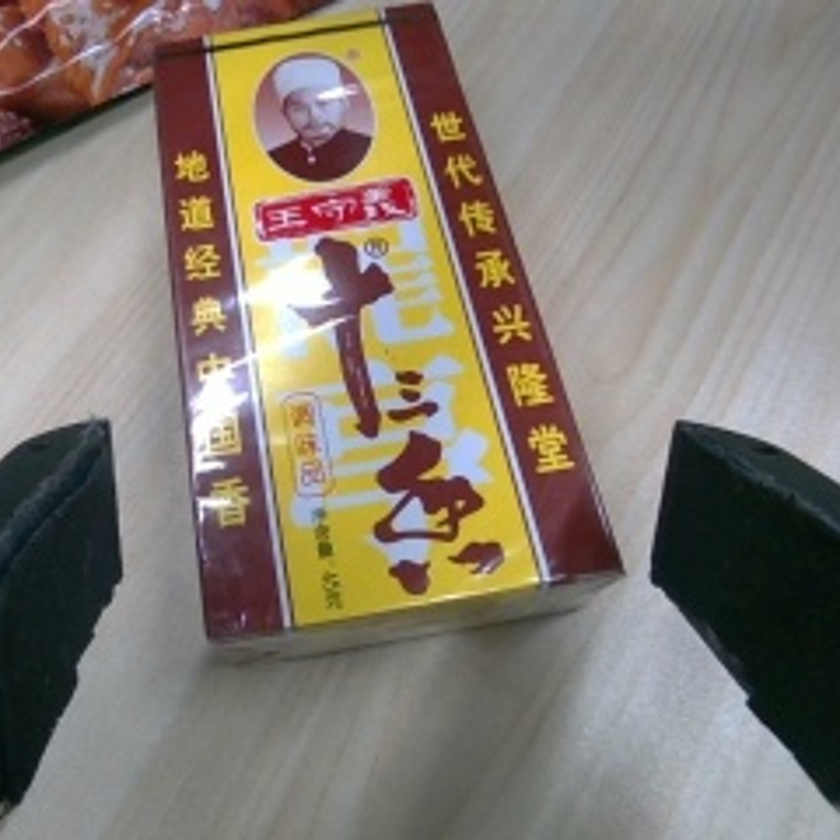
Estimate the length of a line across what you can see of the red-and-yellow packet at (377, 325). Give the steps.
Physical size ≈ 5.7 cm
Opposite edges: (180, 358), (529, 300)
Apparent size = √((529 − 180)² + (358 − 300)²) = 354 px
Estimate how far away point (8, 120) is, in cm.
16.9
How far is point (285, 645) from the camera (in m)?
0.111
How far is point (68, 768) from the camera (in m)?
0.118
